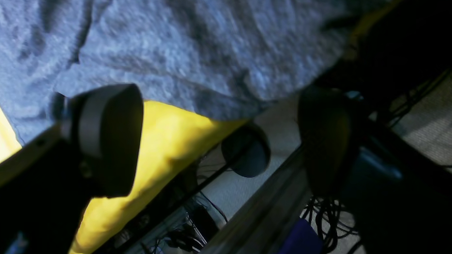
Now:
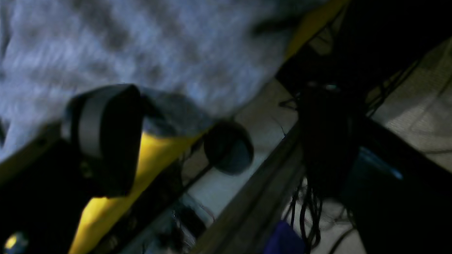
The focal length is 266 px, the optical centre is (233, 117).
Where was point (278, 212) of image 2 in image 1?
[296, 211]
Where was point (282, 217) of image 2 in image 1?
[301, 216]
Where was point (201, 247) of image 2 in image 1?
[223, 237]
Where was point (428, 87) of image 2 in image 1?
out of view
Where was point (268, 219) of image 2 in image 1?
[288, 216]
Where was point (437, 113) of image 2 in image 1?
out of view
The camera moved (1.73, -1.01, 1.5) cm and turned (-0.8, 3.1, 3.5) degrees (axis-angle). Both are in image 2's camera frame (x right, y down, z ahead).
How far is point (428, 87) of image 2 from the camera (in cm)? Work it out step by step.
In image 1: out of view, so can't triangulate
Depth by eye: about 65.9 cm
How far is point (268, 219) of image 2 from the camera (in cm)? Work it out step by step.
In image 1: (288, 216)
Lens distortion: small
Corrected for the turn = (288, 216) rotated by (0.8, -3.1, -3.5) degrees = (279, 208)
Parallax in x = 279 - 268 = 11 px
Pixels from centre = 279 - 233 = 46 px
Depth = (focal length * move right - pixels from centre * move ahead) / parallax = (266 * 1.73 - 46 * 1.5) / 11 = (460.18 - 69) / 11 = 391.18 / 11 = 35.6 cm
